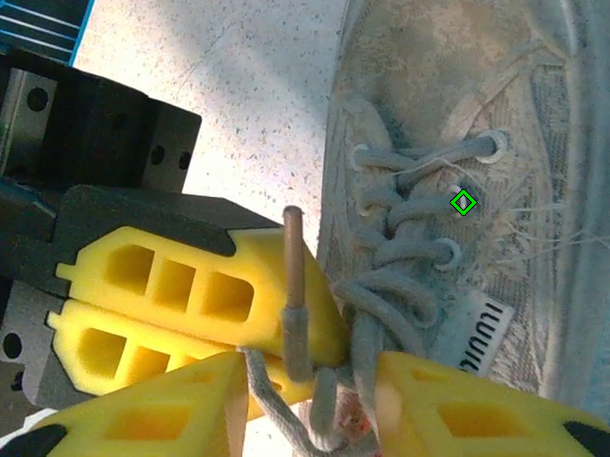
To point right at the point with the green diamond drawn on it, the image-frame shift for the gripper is up.
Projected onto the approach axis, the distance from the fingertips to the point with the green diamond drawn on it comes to 4.2 cm.
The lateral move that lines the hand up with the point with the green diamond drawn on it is 4.0 cm right.
